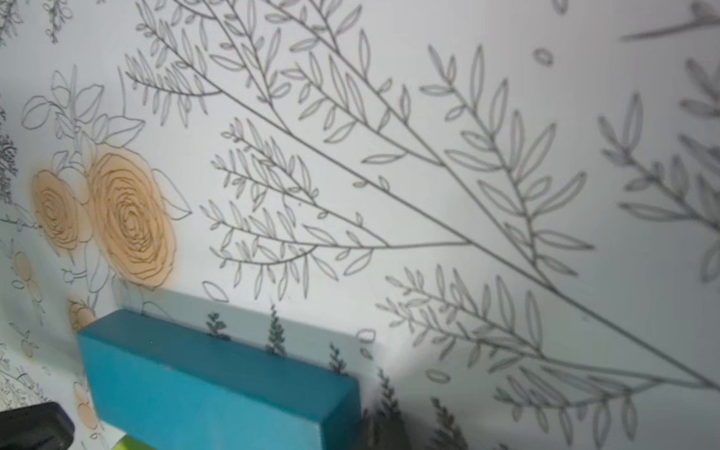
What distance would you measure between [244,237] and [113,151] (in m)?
0.05

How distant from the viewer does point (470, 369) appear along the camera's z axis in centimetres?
8.4

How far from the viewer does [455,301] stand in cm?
8.1

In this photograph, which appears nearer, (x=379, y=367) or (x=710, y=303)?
(x=710, y=303)

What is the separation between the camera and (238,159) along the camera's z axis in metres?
0.10

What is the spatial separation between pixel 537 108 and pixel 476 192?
0.053 ft

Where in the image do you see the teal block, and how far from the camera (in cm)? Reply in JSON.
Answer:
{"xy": [212, 407], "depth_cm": 10.5}

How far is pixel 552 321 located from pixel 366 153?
43 mm

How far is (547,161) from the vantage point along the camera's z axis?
66 millimetres

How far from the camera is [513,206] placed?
0.07m

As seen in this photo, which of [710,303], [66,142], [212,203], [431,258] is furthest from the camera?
[66,142]

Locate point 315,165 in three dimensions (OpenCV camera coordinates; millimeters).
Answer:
(-9, -12, 88)

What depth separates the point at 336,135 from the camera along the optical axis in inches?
3.27

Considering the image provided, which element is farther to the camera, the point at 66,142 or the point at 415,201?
the point at 66,142

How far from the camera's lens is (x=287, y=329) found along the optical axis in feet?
0.34

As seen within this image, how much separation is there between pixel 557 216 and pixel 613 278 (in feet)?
0.04

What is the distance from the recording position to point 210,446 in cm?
11.0

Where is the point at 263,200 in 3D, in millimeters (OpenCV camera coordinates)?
(-22, -5, 97)
